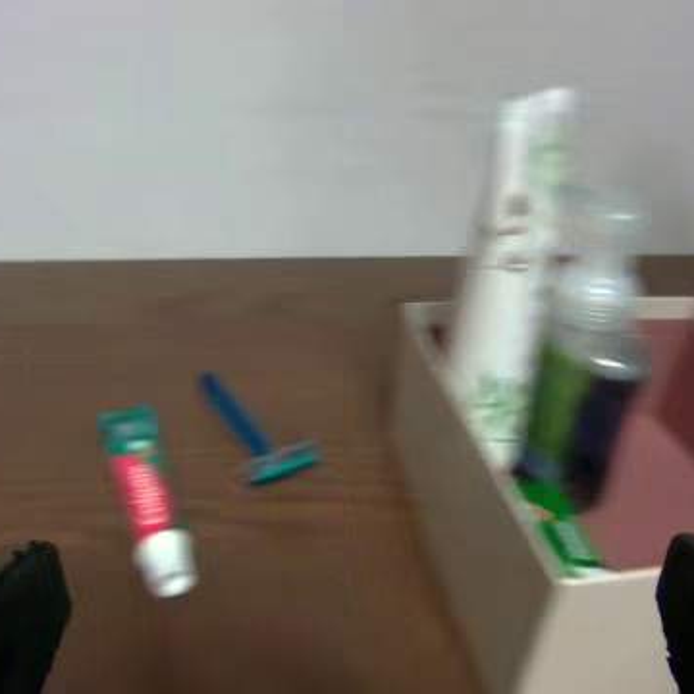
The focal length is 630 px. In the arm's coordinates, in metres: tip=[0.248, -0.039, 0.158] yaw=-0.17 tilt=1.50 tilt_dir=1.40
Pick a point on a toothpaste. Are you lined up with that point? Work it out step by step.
Toothpaste: at (126, 425)
Spot straight below the gripper: below the picture
Error right in the picture ≈ -0.118 m
Error up in the picture ≈ 0.230 m
Picture right, in the arm's axes = (cos(yaw), sin(yaw)) = (cos(-0.17), sin(-0.17)) = (0.986, -0.169)
Picture up, in the arm's axes = (-sin(yaw), cos(yaw)) = (0.169, 0.986)
Move = error right × picture right + error up × picture up = -0.118 × (0.986, -0.169) + 0.230 × (0.169, 0.986) = (-0.077, 0.247) m
New position = tip + move = (0.248, -0.039) + (-0.077, 0.247) = (0.171, 0.208) m
Distance to move = √((-0.077)² + 0.247²) = 0.259 m
Lined up (within 0.02 m)? 0.259 ≥ 0.02, so no
